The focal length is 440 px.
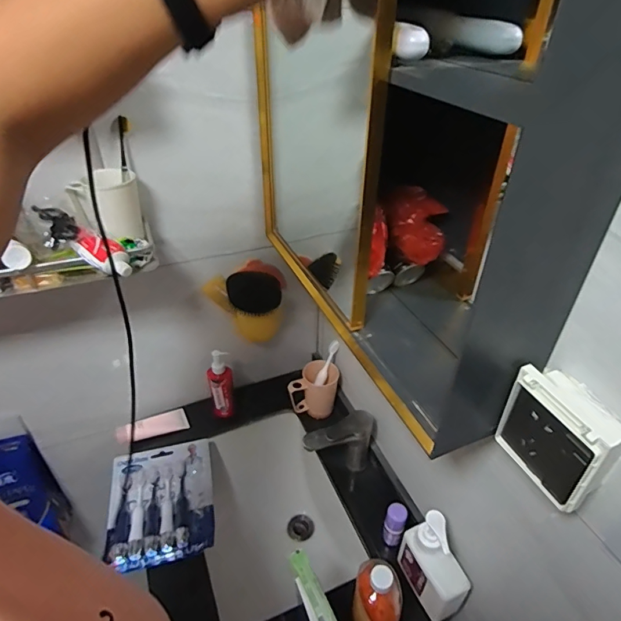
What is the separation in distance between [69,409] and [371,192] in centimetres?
82.0

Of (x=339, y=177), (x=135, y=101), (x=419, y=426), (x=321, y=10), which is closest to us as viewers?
(x=321, y=10)

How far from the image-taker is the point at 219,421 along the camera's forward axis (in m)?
1.015

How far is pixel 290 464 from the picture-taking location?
1.075 meters

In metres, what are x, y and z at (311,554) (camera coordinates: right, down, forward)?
(0.003, 0.532, 0.963)

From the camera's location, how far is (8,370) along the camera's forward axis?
82.2 centimetres

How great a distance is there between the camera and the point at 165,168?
29.24 inches

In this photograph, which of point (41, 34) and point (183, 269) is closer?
point (41, 34)

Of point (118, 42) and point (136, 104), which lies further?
point (136, 104)

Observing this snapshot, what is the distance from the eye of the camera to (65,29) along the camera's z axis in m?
0.276

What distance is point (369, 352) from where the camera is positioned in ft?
1.930

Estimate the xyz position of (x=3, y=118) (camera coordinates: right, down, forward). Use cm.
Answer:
(-18.6, -11.6, 26.7)

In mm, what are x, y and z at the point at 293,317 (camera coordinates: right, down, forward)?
(-40, 16, 1072)

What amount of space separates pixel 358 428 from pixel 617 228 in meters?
0.579

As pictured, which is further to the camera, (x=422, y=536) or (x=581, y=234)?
(x=422, y=536)

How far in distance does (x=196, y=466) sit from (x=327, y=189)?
0.627 metres

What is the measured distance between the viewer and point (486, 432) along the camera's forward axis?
47.5 cm

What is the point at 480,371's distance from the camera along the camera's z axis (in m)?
0.408

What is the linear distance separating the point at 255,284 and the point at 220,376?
232 millimetres

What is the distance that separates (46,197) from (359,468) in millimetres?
749

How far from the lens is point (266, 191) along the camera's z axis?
0.833 metres

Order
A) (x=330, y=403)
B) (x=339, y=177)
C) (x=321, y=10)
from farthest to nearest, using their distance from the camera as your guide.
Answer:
(x=330, y=403)
(x=339, y=177)
(x=321, y=10)

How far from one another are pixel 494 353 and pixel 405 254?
28.8 centimetres
